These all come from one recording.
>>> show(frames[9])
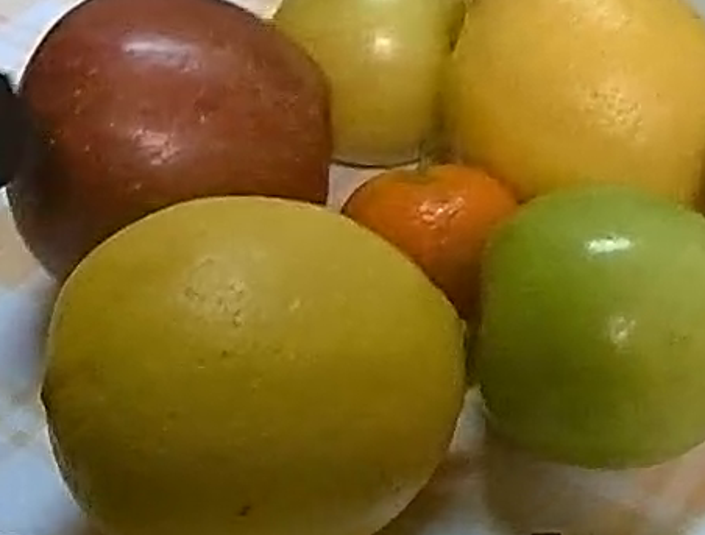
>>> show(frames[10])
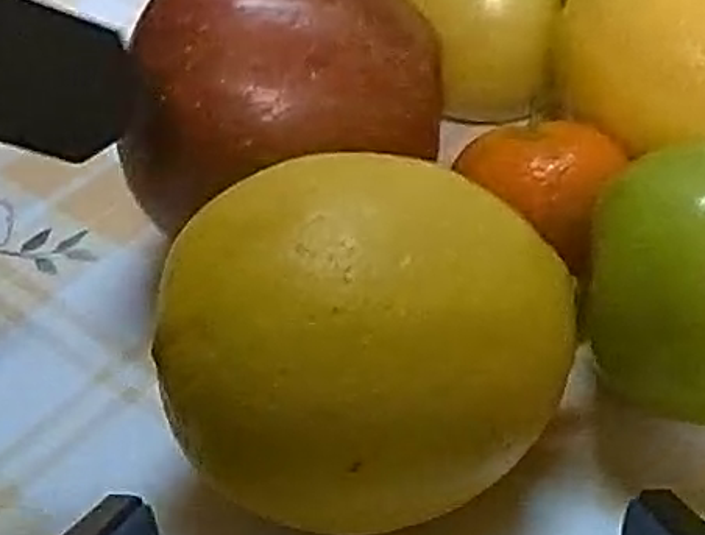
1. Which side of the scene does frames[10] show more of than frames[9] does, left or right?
Left.
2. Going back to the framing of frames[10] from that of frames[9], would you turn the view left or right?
Left.
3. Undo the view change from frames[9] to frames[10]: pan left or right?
Right.
